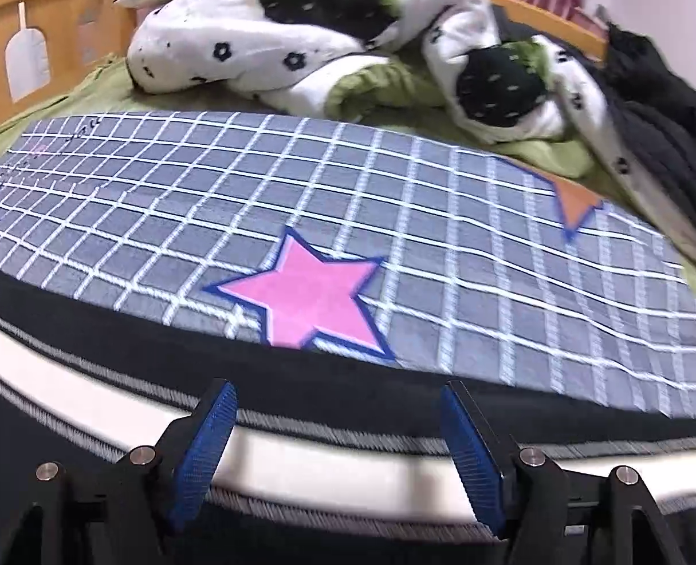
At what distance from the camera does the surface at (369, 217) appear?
about 28.5 cm
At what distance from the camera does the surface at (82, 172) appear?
about 30.7 cm
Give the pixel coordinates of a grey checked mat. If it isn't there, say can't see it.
(388, 225)
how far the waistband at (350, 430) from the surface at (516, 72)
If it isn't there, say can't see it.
can't see it
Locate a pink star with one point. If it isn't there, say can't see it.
(313, 295)
